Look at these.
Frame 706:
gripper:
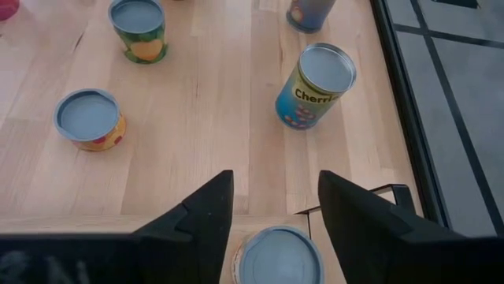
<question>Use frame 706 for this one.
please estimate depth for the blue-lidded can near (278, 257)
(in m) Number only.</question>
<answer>0.193</answer>
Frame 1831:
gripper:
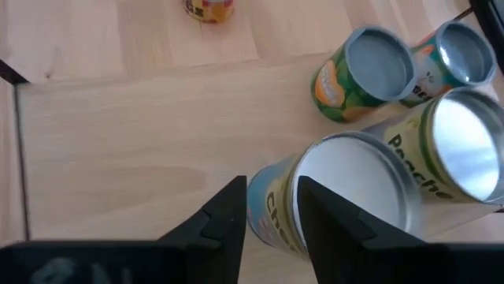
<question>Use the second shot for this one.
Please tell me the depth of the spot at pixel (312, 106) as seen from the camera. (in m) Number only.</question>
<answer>0.235</answer>
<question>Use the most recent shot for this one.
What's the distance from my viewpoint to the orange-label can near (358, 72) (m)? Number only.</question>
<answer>0.191</answer>
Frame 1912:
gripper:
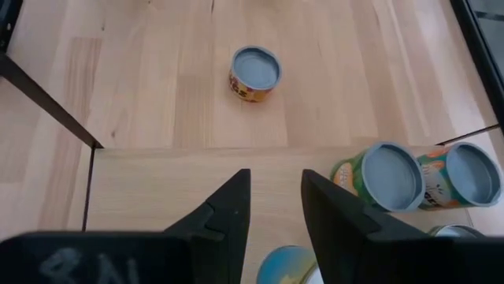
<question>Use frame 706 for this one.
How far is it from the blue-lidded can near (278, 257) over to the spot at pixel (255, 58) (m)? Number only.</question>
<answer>0.293</answer>
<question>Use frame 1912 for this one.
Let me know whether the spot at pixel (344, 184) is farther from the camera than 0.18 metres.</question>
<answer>Yes.</answer>
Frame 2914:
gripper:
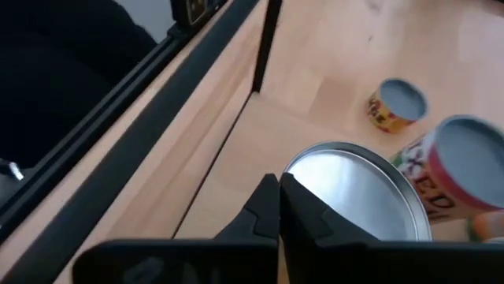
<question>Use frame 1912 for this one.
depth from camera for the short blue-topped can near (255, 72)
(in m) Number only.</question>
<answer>0.320</answer>
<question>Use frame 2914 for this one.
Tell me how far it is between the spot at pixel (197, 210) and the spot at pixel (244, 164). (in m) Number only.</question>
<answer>0.054</answer>
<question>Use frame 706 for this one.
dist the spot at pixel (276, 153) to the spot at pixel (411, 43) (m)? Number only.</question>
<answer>1.965</answer>
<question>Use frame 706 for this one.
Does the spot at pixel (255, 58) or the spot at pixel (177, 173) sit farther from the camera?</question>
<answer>spot at pixel (255, 58)</answer>
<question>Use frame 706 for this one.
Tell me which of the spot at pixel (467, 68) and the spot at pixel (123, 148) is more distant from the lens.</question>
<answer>spot at pixel (467, 68)</answer>
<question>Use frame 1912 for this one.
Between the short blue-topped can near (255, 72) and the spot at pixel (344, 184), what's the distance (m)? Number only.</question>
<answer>0.170</answer>
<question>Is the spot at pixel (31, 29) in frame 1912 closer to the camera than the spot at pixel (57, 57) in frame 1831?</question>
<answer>No.</answer>
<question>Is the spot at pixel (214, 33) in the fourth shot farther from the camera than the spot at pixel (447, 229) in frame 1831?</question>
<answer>No.</answer>
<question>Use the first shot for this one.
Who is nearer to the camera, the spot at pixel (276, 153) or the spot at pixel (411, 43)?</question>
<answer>spot at pixel (276, 153)</answer>
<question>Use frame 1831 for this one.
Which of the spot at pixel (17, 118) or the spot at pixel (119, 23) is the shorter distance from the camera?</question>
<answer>spot at pixel (17, 118)</answer>
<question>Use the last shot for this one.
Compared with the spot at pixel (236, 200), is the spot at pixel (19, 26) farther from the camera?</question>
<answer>Yes.</answer>
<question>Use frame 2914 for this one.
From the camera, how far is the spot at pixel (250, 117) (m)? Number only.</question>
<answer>0.248</answer>
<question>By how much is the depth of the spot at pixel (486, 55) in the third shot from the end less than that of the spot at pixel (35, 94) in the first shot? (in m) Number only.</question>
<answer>0.074</answer>
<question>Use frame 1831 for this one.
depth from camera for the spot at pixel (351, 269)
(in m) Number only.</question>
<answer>0.061</answer>
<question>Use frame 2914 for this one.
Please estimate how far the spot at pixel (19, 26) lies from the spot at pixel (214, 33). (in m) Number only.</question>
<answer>0.508</answer>
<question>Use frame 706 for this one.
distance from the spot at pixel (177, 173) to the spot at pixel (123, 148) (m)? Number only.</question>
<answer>0.070</answer>
